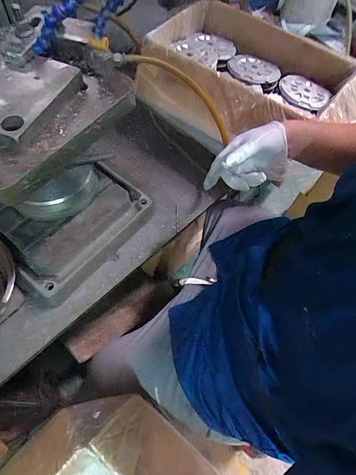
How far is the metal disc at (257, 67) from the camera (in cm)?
77.1
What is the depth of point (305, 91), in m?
0.735
